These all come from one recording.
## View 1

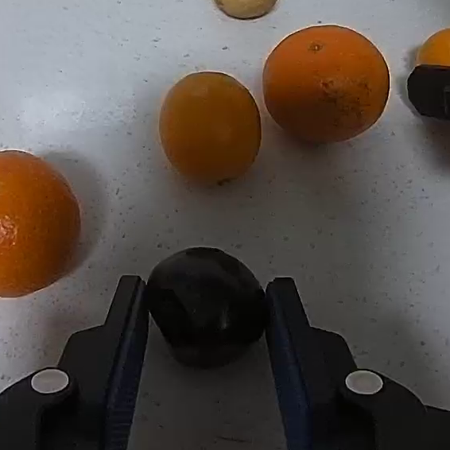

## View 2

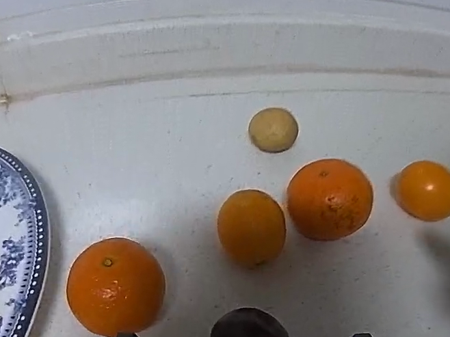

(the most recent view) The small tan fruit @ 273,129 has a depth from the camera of 23.1 cm.
